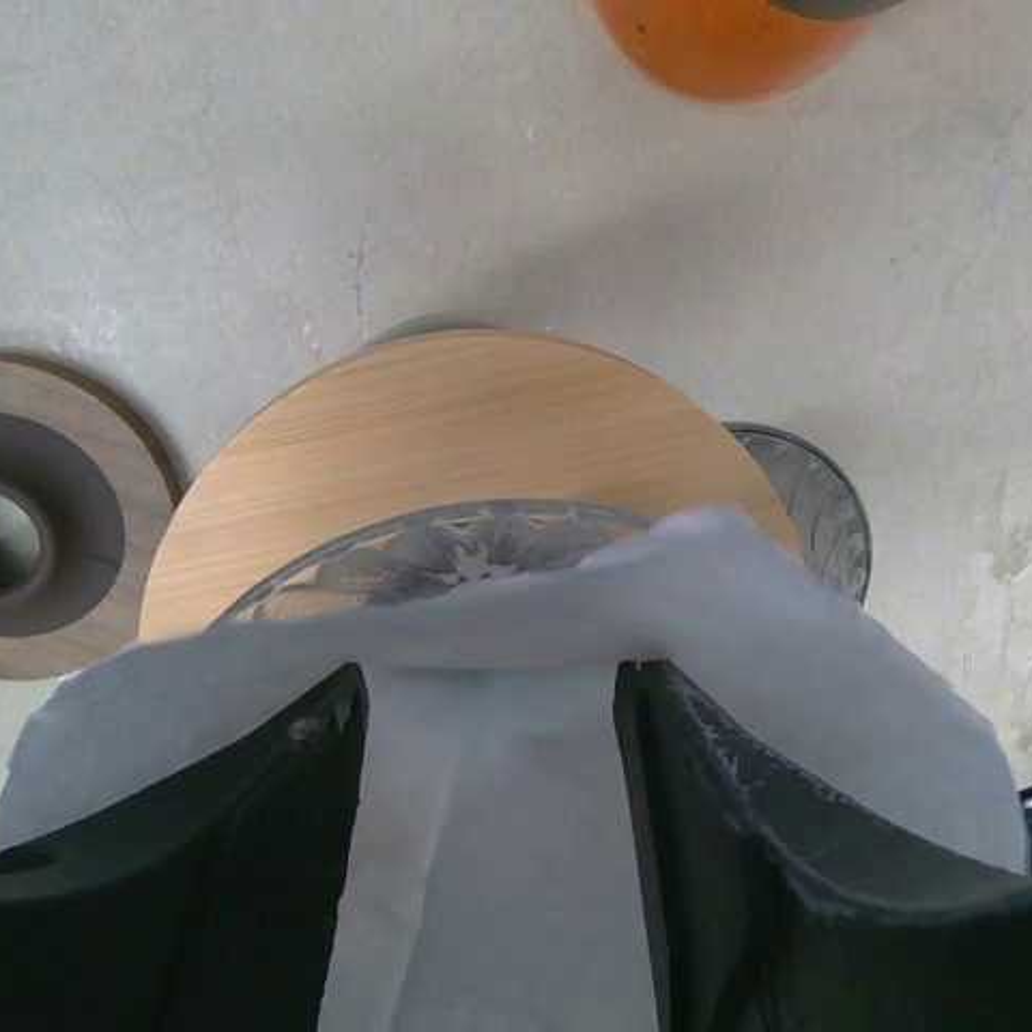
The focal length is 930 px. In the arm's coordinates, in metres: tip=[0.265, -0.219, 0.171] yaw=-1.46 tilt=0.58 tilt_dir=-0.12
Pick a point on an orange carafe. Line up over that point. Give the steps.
Orange carafe: at (725, 52)
Where the gripper would land: (507, 666)
Offset right in the picture ≈ 0.074 m
Offset up in the picture ≈ 0.123 m
Picture right, in the arm's axes = (cos(yaw), sin(yaw)) = (cos(-1.46), sin(-1.46)) = (0.111, -0.994)
Picture up, in the arm's axes = (-sin(yaw), cos(yaw)) = (0.994, 0.111)
Move = offset right × picture right + offset up × picture up = 0.074 × (0.111, -0.994) + 0.123 × (0.994, 0.111) = (0.130, -0.060) m
New position = tip + move = (0.265, -0.219) + (0.130, -0.060) = (0.395, -0.279) m
Length of the move = √(0.130² + (-0.060)²) = 0.143 m
Lined up before moving (within 0.02 m)? 0.143 ≥ 0.02, so no
